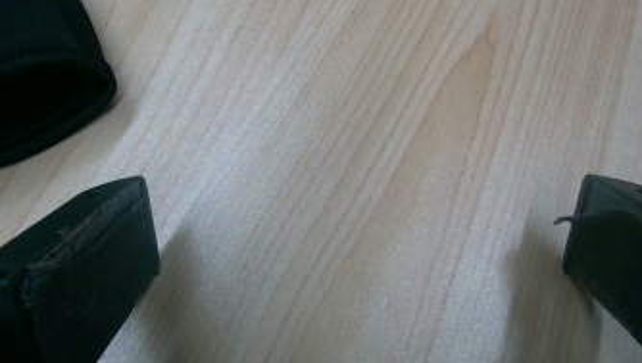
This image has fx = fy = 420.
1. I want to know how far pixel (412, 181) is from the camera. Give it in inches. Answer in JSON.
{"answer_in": 4.1}
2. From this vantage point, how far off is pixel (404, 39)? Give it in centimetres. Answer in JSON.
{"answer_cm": 12.2}
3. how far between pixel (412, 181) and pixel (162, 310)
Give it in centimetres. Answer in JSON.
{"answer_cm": 6.6}
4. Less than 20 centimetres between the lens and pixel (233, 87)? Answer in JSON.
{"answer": true}
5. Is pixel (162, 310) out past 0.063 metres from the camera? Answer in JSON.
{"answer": true}
